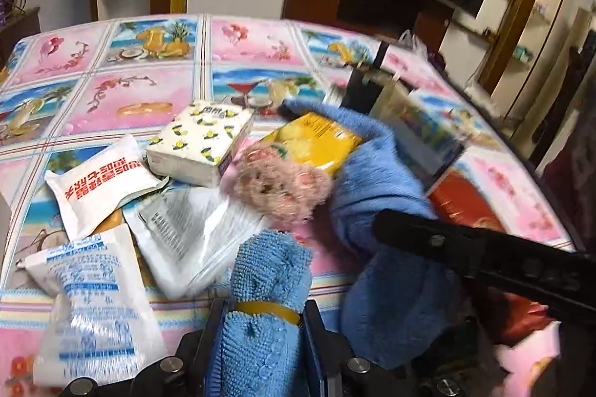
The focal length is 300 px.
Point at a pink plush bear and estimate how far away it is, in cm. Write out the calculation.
Pixel: (281, 187)
Edges: (237, 164), (315, 207)
Span in the image = √((315 − 237)² + (207 − 164)²) = 89 px
Actual span ≈ 5.2 cm
Depth = focal length × actual span ÷ span in the image = 300 × 5.2 ÷ 89 = 17.5 cm
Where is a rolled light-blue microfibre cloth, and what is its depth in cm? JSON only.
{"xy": [262, 374], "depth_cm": 9.3}
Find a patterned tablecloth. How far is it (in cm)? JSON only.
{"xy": [149, 60], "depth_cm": 30.8}
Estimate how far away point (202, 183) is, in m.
0.19
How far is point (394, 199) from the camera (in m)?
0.15
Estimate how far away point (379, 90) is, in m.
0.22
